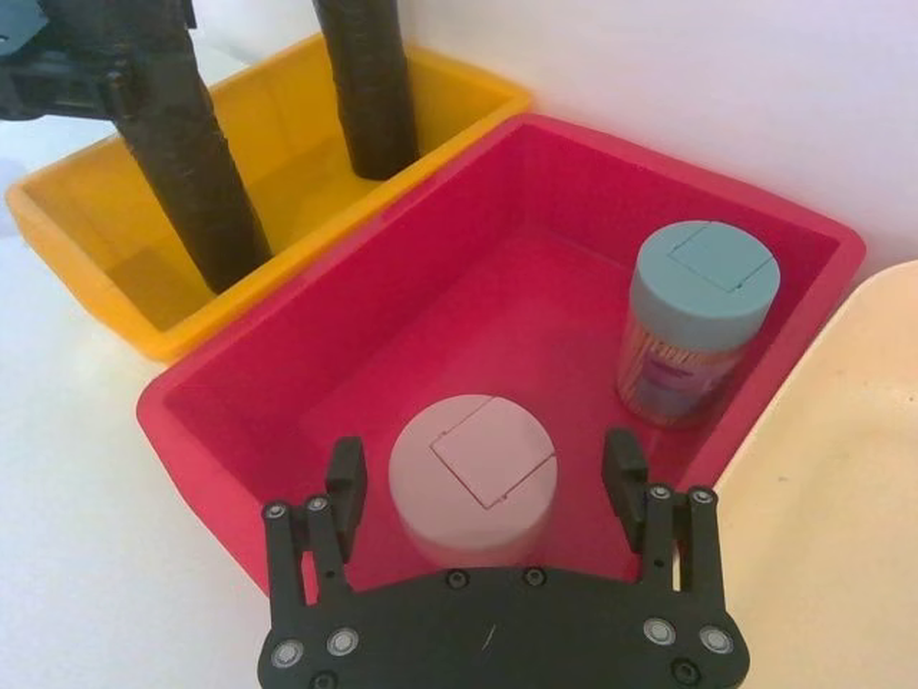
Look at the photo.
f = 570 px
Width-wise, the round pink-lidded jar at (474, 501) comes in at 1.9 inches.
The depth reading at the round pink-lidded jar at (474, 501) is 6.2 inches.
